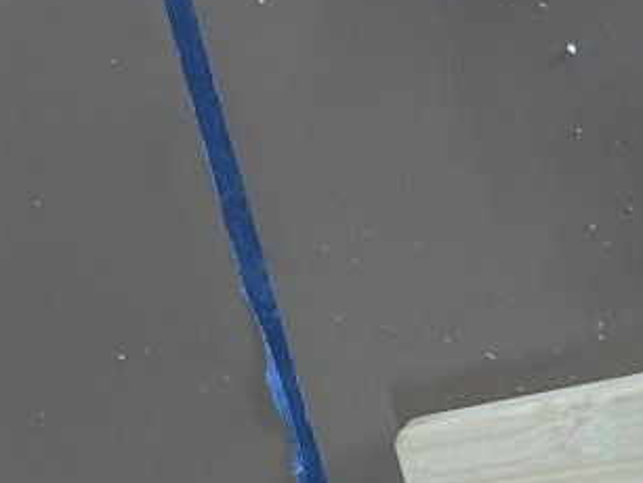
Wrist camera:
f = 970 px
What is the depth value of the surface at (167, 290)?
Around 31.6 centimeters
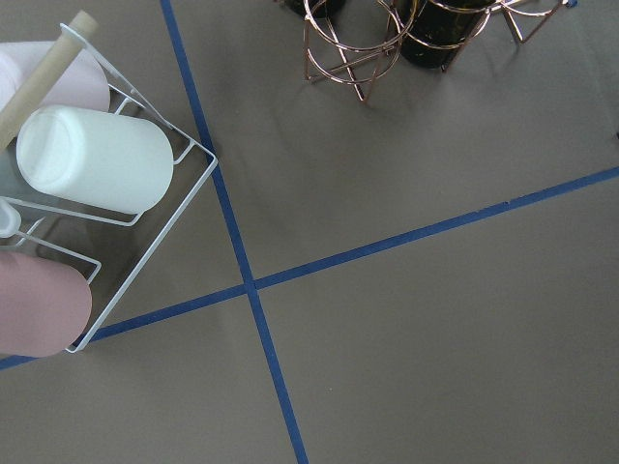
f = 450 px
What is the depth value of the surface at (198, 46)?
Around 45.3 centimeters
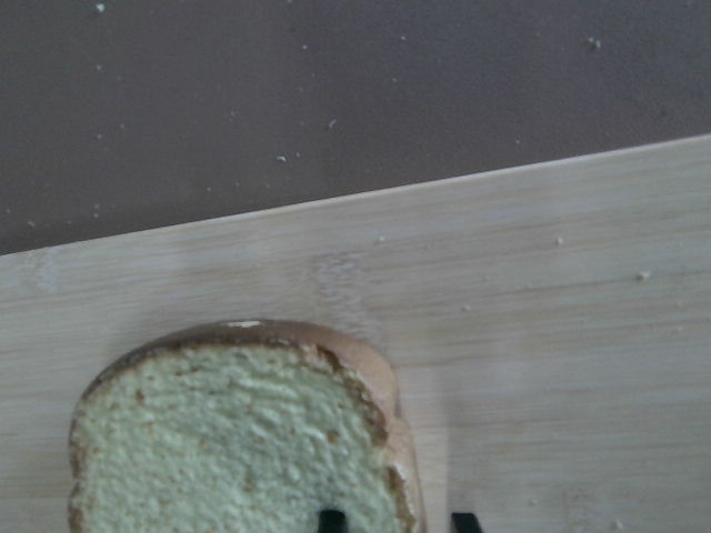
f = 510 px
What is the depth value of the surface at (346, 141)?
Around 17.4 centimeters
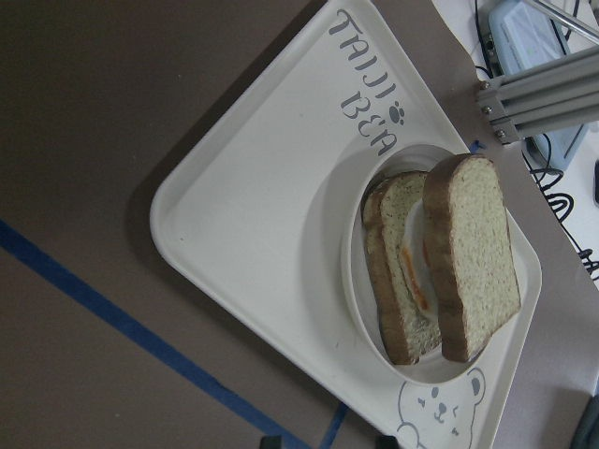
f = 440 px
What is the depth value of the surface at (63, 282)?
Around 21.7 centimeters
